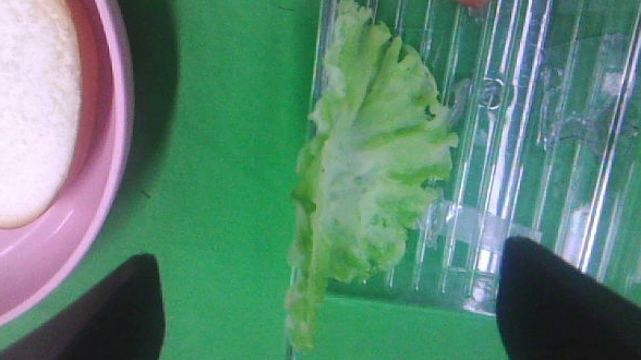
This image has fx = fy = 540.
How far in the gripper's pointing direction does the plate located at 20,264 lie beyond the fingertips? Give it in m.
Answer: 0.089
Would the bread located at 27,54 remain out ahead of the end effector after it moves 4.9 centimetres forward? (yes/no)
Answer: Yes
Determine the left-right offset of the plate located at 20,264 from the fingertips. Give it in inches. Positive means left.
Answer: 4.6
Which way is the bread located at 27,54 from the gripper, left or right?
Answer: left
